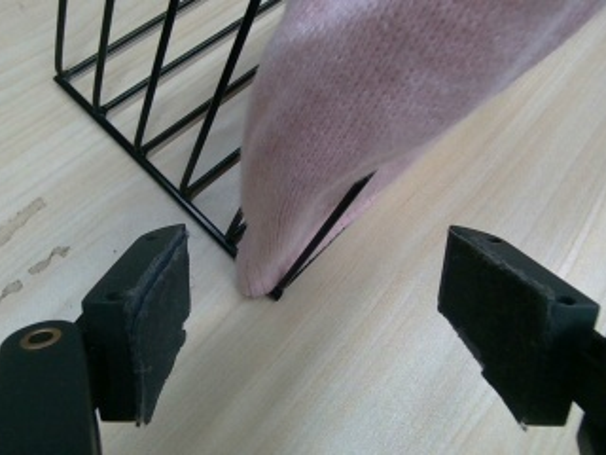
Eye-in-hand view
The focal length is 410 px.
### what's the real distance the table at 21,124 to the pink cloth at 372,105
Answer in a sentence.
Between the table at 21,124 and the pink cloth at 372,105, the distance is 19.3 cm.

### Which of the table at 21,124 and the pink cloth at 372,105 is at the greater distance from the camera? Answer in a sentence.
Of the table at 21,124 and the pink cloth at 372,105, the one with the larger depth is the table.

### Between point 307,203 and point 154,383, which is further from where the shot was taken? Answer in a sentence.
Ranking point 154,383 and point 307,203 by depth, the farther comes out as point 307,203.

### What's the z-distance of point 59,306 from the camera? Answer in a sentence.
From where the picture was taken, point 59,306 is about 16.7 cm away.

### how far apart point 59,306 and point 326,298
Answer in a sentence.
A string stretched from point 59,306 to point 326,298 would measure 11.5 cm.

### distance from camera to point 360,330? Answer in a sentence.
The camera sees point 360,330 at a depth of 18.5 cm.

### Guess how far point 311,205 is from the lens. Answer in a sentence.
Relative to the camera, point 311,205 sits at a depth of 11.1 cm.

